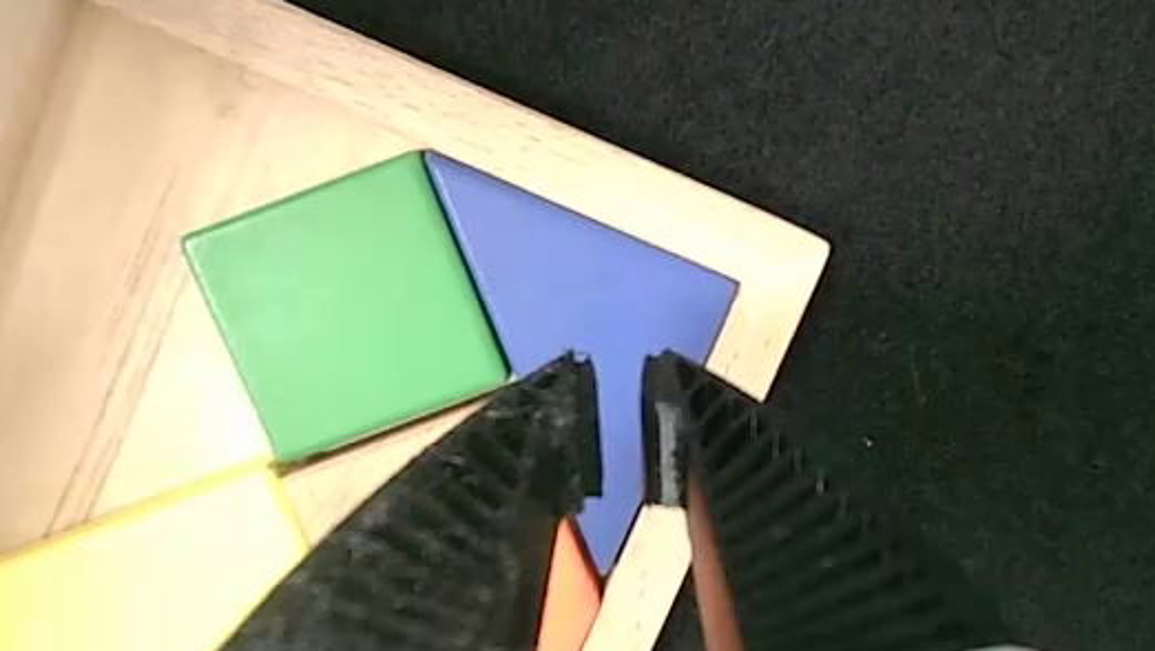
If you cut the picture in two and binned the half with the green square, which half, left or right, did you bin?
left

Which horizontal direction in the image must a gripper holding the yellow triangle near x=118, y=607 go to deliver it to the dark blue triangle near x=565, y=282, left or right?
right

If the green square were pushed toward the left edge of the photo, would it get horizontally farther from the dark blue triangle near x=565, y=282?
yes

Viewed upside down, would the green square look higher in the photo than the yellow triangle near x=118, y=607?
no

Hooking the yellow triangle near x=118, y=607 and towing it leftward across the picture would take it which way, toward the centre or away from the centre?
away from the centre

